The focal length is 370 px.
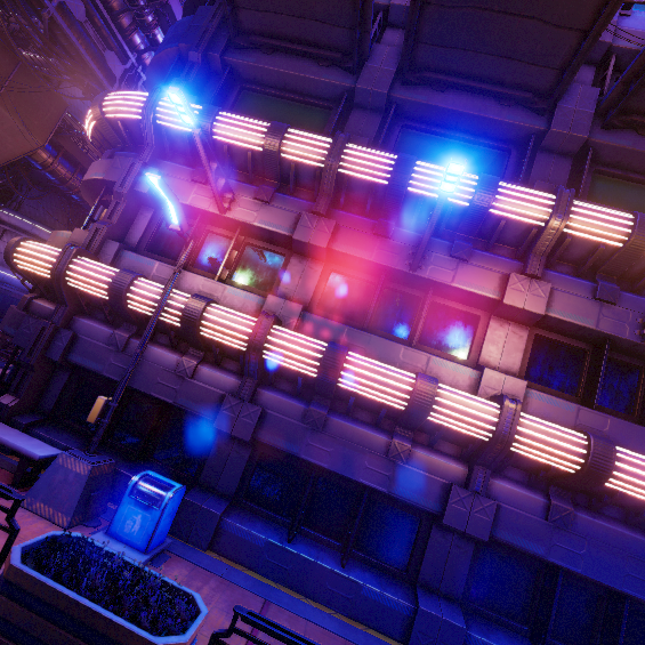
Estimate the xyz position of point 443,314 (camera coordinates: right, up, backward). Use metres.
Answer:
(2.93, 0.20, -8.98)

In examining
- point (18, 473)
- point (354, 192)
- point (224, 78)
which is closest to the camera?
point (18, 473)

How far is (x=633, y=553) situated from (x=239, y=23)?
15.4 meters

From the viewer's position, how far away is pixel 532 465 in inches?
283

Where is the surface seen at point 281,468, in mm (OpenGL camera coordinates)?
(-955, -3340, -8353)

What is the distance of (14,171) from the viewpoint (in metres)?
28.2

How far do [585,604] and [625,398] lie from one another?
4.25 m

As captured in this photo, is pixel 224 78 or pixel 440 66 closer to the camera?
pixel 440 66

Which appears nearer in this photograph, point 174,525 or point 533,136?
point 174,525

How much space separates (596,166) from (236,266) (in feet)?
31.4

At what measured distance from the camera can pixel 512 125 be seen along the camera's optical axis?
9411 mm

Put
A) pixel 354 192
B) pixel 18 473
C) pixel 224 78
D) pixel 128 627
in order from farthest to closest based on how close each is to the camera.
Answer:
1. pixel 224 78
2. pixel 354 192
3. pixel 18 473
4. pixel 128 627

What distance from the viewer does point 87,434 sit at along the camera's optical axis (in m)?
8.65

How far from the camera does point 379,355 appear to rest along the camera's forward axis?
26.7 feet

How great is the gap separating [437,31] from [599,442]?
31.3 feet

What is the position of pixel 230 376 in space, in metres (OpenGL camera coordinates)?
(-2.11, -1.22, -8.25)

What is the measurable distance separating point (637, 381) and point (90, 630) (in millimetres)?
10580

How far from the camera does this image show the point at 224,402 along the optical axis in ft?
26.1

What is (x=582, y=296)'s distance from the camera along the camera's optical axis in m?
8.16

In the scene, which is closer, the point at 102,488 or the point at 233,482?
the point at 102,488

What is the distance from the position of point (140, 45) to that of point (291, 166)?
17.1 m

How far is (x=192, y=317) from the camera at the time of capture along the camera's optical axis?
7.64 m

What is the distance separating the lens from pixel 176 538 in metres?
7.35
